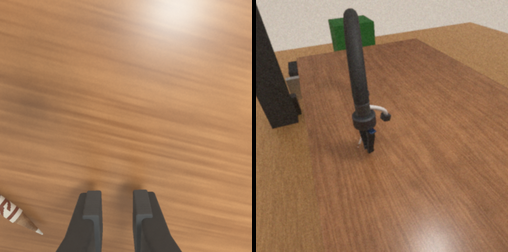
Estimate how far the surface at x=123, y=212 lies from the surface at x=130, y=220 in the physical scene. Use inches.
0.3 inches
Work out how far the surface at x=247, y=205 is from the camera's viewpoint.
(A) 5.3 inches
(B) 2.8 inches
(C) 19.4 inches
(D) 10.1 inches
A
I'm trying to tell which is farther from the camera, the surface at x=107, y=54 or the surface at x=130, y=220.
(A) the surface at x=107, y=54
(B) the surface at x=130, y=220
B
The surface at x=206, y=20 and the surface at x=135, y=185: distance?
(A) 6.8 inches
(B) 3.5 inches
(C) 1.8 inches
B
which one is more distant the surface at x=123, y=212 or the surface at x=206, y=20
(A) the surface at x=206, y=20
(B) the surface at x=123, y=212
B
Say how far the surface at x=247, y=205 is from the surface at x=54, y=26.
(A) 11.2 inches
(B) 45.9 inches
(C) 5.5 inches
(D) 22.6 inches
C
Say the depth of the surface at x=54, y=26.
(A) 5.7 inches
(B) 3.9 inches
B
